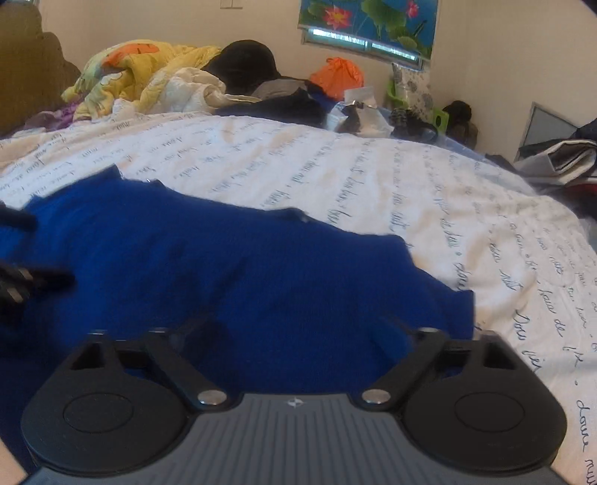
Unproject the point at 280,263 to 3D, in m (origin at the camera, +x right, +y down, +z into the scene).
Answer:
(-0.010, 0.008, 0.183)

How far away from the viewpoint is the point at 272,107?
69.7 centimetres

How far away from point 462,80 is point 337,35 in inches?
54.64

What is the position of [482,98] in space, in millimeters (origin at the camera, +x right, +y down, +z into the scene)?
(1796, -1470, 1935)

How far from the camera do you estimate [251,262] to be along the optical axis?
0.179 meters

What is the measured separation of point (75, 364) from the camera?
0.060m

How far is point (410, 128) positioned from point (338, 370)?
937 mm

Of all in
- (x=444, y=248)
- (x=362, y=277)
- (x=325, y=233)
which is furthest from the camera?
(x=444, y=248)

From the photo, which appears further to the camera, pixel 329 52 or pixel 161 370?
pixel 329 52

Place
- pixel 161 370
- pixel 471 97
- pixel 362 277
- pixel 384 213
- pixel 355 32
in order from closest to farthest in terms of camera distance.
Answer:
pixel 161 370
pixel 362 277
pixel 384 213
pixel 355 32
pixel 471 97

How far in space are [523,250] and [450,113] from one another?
2.532 m

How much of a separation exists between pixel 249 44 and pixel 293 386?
42.14 inches

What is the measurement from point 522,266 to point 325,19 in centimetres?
232.7

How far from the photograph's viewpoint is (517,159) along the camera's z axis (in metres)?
1.536

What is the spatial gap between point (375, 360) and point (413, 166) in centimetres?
45.6

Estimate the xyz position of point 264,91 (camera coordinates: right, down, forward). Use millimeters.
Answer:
(-113, -574, 880)

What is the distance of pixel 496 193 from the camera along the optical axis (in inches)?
17.42

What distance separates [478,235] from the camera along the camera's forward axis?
29.0 centimetres

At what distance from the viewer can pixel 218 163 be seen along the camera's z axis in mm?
372

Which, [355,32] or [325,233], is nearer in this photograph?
[325,233]

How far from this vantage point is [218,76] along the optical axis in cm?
79.0

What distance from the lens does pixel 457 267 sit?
233mm

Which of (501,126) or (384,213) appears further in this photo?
(501,126)
